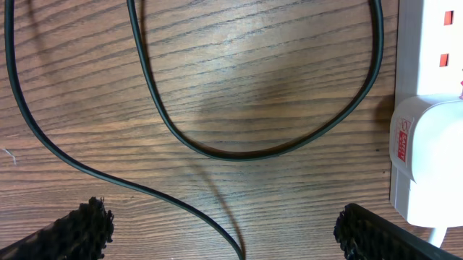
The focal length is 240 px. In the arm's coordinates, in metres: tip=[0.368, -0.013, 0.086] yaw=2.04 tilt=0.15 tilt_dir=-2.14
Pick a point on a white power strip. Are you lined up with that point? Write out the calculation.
White power strip: pixel (430, 42)
Spot straight below the gripper: (239, 138)
Gap right in the picture ≈ 0.106 m
Gap up in the picture ≈ 0.070 m
Picture right, in the arm's axes = (cos(yaw), sin(yaw)) = (cos(2.04), sin(2.04)) = (-0.452, 0.892)
Picture up, in the arm's axes = (-sin(yaw), cos(yaw)) = (-0.892, -0.452)
Move = gap right × picture right + gap up × picture up = 0.106 × (-0.452, 0.892) + 0.070 × (-0.892, -0.452) = (-0.110, 0.063) m
Target = tip + move = (0.368, -0.013) + (-0.110, 0.063) = (0.258, 0.050) m
Length of the move = √((-0.110)² + 0.063²) = 0.127 m
Lined up (within 0.02 m)? 0.127 ≥ 0.02, so no
